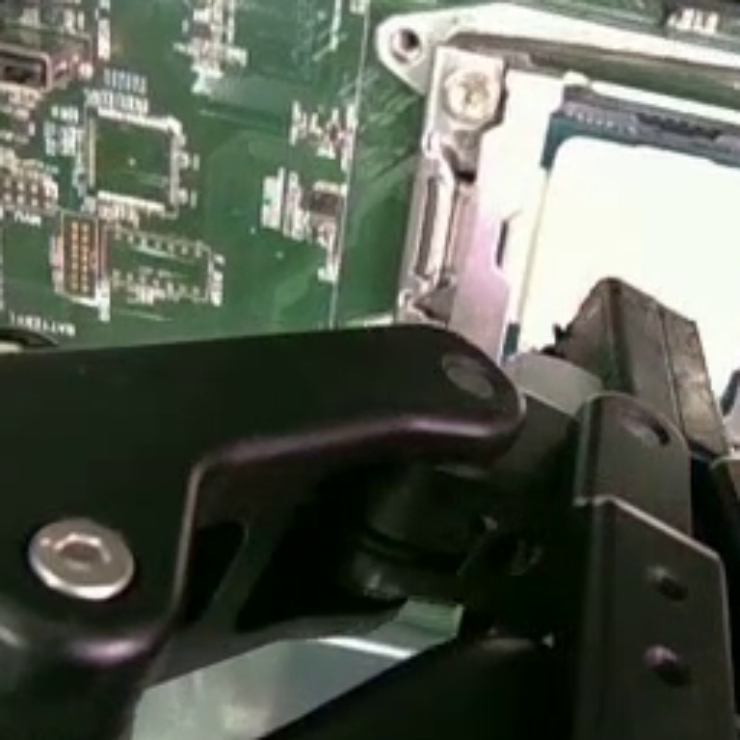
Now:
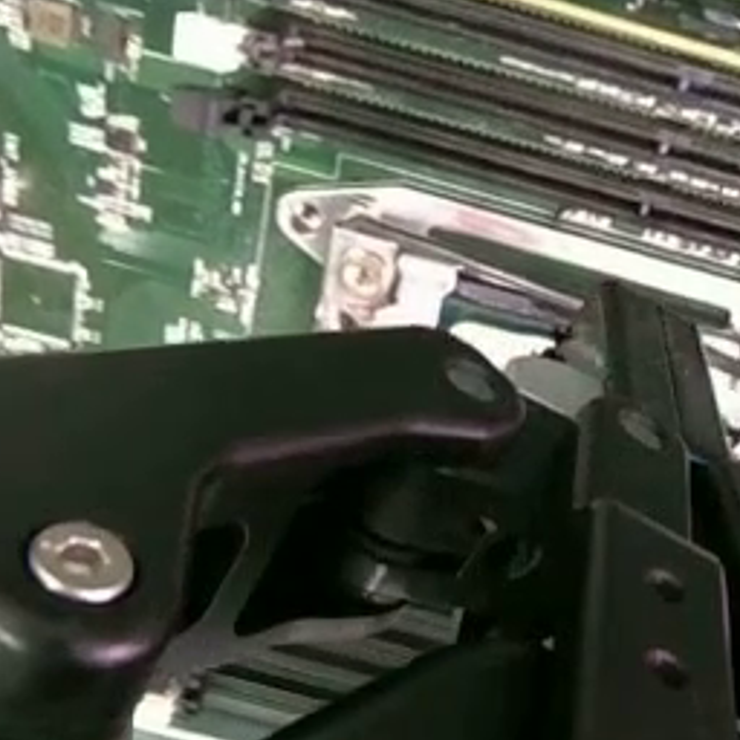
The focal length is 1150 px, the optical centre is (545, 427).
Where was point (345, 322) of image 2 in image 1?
[447, 153]
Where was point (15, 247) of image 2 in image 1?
[110, 105]
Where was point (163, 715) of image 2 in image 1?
hidden
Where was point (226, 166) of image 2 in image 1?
out of view
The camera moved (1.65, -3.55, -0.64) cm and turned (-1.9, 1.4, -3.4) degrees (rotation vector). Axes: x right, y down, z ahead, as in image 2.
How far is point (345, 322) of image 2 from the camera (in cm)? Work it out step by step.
Same point in image 1: (447, 153)
Lens distortion: small
With the camera's turn undone = (447, 153) rotated by (1.9, -1.4, 3.4) degrees = (435, 105)
Disparity in y = 105 - 322 = -217 px
Pixels from centre = 105 - 427 = -322 px
Depth = (focal length * move down - pixels from centre * move ahead) / disparity = (1150 * (-3.55) - (-322) * (-0.64)) / (-217) = (-4082.5 - 206.08) / (-217) = -4288.58 / (-217) = 19.8 cm
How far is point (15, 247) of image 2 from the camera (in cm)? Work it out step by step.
Same point in image 1: (110, 105)
Lens distortion: small
With the camera's turn undone = (110, 105) rotated by (1.9, -1.4, 3.4) degrees = (94, 34)
Disparity in y = 34 - 247 = -213 px
Pixels from centre = 34 - 427 = -393 px
Depth = (focal length * move down - pixels from centre * move ahead) / disparity = (1150 * (-3.55) - (-393) * (-0.64)) / (-213) = (-4082.5 - 251.52) / (-213) = -4334.02 / (-213) = 20.3 cm
